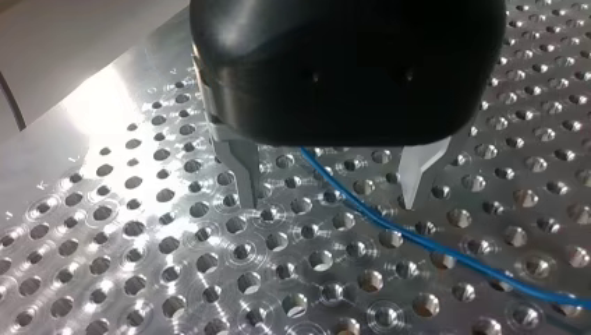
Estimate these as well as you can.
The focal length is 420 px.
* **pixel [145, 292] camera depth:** 16.3 cm.
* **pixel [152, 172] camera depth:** 20.6 cm.
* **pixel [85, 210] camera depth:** 19.5 cm.
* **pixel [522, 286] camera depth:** 14.5 cm.
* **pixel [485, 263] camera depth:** 15.3 cm.
